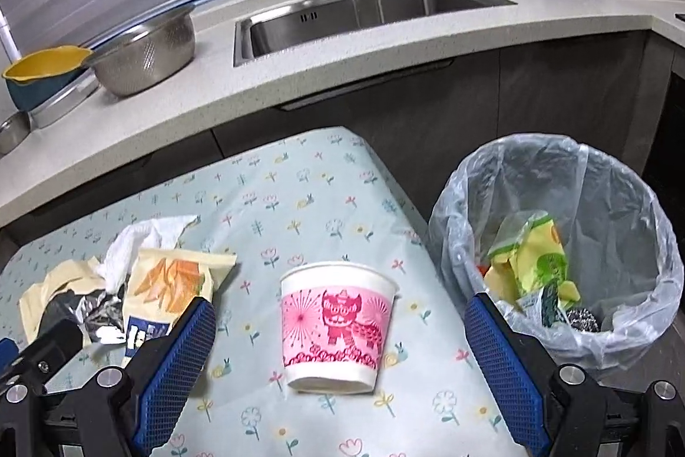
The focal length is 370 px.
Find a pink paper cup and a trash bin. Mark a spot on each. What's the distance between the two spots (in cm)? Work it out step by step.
Pink paper cup: pixel (336, 305), depth: about 23.4 cm
Trash bin: pixel (618, 236), depth: about 34.5 cm
Offset across the image: about 33.7 cm
Depth offset = 34.5 - 23.4 = 11.1 cm
Distance = sqrt(offset across the image^2 + depth offset^2) = sqrt(33.7^2 + 11.1^2) = 35.5 cm
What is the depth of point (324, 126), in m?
0.569
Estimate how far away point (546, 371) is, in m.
0.072
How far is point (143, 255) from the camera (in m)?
0.316
